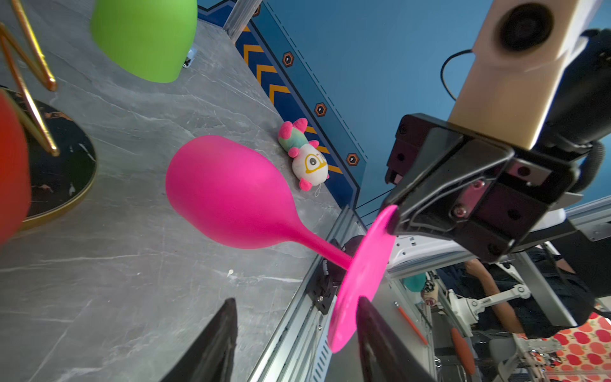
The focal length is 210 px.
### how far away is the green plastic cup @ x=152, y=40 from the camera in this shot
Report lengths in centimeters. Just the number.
20.6

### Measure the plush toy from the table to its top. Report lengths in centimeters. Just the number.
7.7

